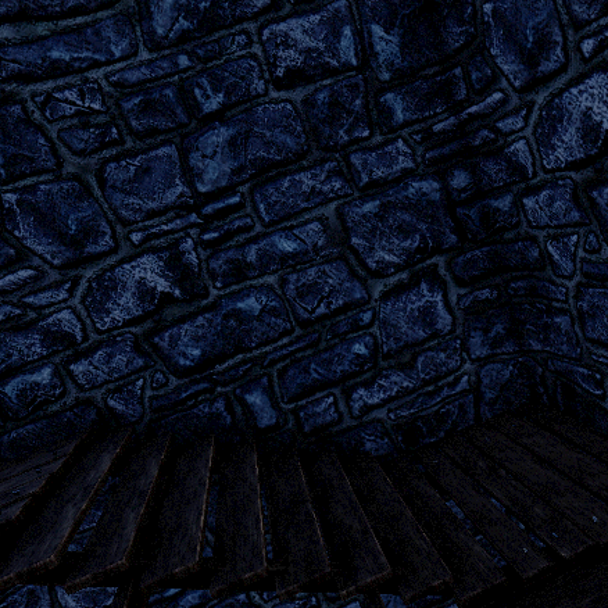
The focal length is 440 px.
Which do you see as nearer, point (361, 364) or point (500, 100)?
point (500, 100)

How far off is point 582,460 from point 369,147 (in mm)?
3303

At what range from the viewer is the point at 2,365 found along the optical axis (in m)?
4.03

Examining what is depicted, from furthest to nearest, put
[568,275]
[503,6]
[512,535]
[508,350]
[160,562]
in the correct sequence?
[508,350] > [568,275] > [503,6] > [512,535] > [160,562]

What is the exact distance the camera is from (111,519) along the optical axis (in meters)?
2.88

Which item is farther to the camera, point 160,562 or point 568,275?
point 568,275

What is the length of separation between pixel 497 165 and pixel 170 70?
3.05 m

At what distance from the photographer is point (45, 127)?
3869 millimetres

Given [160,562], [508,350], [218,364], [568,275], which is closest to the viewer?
[160,562]

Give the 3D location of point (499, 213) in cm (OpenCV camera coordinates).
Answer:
(188, -87, 426)

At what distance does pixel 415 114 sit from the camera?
4307 millimetres

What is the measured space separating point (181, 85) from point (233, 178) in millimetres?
890

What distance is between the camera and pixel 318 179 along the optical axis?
4241mm

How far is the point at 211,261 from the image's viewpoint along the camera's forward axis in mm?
4187

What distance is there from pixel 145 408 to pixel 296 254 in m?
2.06

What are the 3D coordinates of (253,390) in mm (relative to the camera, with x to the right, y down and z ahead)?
(-497, 860, 4376)

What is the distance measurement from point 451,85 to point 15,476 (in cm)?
499

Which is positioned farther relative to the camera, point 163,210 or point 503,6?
point 163,210

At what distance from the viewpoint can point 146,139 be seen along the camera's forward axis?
399cm

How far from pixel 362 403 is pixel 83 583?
113 inches

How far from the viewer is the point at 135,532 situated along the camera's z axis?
8.65 ft

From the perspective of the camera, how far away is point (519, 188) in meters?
3.93

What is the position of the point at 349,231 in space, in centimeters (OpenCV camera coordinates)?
(44, -71, 434)
